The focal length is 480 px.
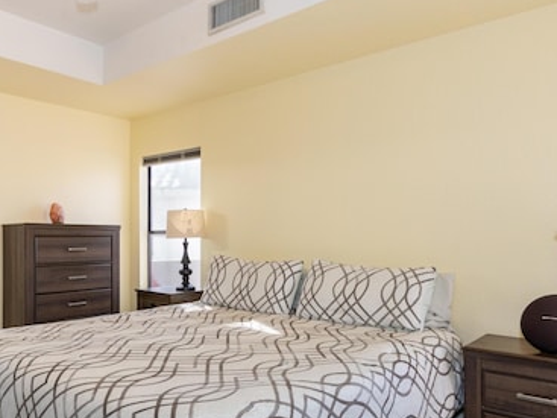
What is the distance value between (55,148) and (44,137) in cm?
13

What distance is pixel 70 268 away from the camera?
12.5 feet

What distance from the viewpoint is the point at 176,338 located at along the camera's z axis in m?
2.32

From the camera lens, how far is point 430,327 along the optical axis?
104 inches

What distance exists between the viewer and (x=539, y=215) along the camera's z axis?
2.65 metres

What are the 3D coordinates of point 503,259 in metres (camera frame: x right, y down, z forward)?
(1.21, 0.28, 2.73)

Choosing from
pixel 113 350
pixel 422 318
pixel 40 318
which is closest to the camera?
pixel 113 350

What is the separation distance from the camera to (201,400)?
1.38m

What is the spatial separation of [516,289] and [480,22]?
148 cm

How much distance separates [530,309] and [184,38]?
251cm

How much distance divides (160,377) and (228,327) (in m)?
1.02

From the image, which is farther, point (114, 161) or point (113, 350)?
point (114, 161)

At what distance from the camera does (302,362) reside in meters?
1.87

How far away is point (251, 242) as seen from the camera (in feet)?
12.7

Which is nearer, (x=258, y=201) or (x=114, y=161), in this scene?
(x=258, y=201)

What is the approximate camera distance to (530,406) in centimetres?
220

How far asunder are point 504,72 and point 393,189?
0.87m

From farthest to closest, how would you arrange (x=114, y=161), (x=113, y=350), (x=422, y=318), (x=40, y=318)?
(x=114, y=161)
(x=40, y=318)
(x=422, y=318)
(x=113, y=350)

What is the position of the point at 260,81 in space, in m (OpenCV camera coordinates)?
(-0.15, -0.96, 3.74)

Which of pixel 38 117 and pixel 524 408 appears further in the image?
pixel 38 117

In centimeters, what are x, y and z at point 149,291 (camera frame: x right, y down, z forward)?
(-112, 71, 409)

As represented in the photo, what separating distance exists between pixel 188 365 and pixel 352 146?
2020 mm

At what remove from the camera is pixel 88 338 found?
7.40 ft
